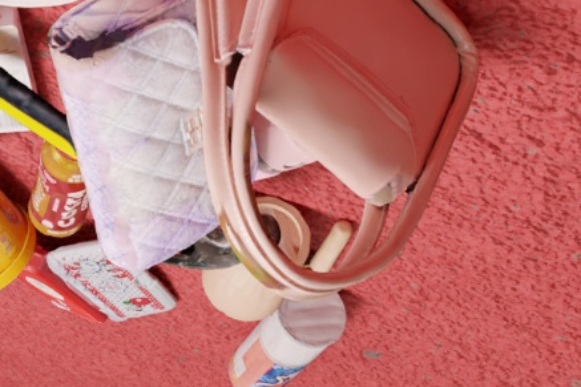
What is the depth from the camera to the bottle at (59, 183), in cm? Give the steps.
Edges: (54, 145), (54, 238)
Actual span parallel to the image plane ~ 8.4 cm
Span in pixels = 238 - 145 = 93 px
Focal length ~ 1220 px
Distance from the camera = focal length * actual span / span in pixels = 1220 * 8.4 / 93 = 110.2 cm
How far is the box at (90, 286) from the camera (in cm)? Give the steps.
Edges: (39, 251), (152, 315)
Actual span parallel to the image plane ~ 13.9 cm
Span in pixels = sqrt((152 - 39)**2 + (315 - 251)**2) = 130 px
Distance from the camera = focal length * actual span / span in pixels = 1220 * 13.9 / 130 = 130.4 cm
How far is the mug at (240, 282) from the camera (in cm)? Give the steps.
Edges: (297, 208), (220, 312)
Actual span parallel to the image plane ~ 11.9 cm
Span in pixels = sqrt((297 - 220)**2 + (312 - 208)**2) = 129 px
Distance from the camera = focal length * actual span / span in pixels = 1220 * 11.9 / 129 = 112.5 cm
